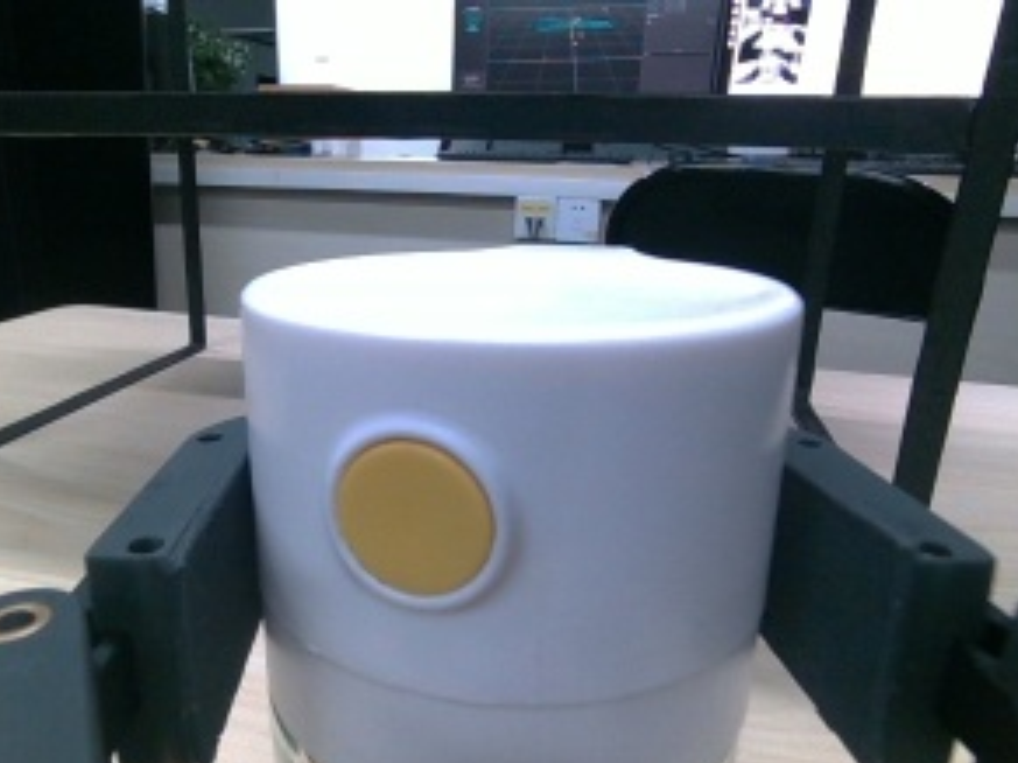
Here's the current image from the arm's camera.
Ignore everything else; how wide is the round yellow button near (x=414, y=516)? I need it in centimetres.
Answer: 1.5 cm.
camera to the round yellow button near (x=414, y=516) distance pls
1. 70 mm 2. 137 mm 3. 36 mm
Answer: 1
